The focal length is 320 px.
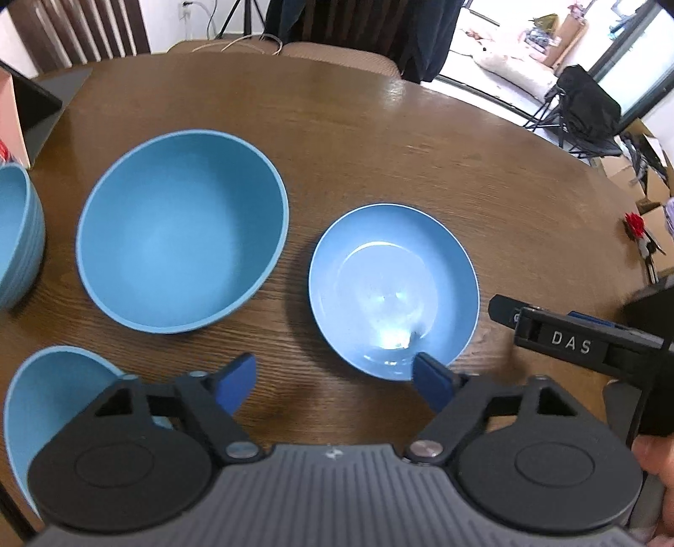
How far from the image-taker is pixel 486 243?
30.6 cm

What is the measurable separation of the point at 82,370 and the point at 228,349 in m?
0.113

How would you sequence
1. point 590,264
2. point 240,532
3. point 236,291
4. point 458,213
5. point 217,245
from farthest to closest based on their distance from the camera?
point 590,264 → point 458,213 → point 217,245 → point 236,291 → point 240,532

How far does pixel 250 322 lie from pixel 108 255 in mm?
121

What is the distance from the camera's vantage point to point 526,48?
214.8cm

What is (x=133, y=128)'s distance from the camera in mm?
270

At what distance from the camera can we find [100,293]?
0.506 feet

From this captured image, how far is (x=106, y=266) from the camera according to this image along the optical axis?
6.95 inches

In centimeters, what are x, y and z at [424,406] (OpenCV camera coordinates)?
(7.4, 10.5, 24.1)

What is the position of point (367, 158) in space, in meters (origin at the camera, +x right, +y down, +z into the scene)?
(0.033, -0.127, 0.309)

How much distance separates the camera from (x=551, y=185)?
1.221 ft

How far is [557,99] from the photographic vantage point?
1.220 metres

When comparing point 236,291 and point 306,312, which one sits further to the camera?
point 306,312

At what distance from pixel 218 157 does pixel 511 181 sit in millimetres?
345

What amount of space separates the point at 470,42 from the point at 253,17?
190.3 centimetres

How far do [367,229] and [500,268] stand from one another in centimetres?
15.6

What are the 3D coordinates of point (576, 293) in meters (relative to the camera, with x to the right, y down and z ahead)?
(0.308, 0.016, 0.318)

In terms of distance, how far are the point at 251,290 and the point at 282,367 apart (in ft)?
0.262

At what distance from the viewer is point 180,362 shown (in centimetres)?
21.5

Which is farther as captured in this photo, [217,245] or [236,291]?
[217,245]

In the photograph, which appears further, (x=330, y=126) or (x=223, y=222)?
(x=330, y=126)

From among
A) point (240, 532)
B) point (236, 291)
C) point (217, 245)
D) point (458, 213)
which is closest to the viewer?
point (240, 532)

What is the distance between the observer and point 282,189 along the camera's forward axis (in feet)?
0.657
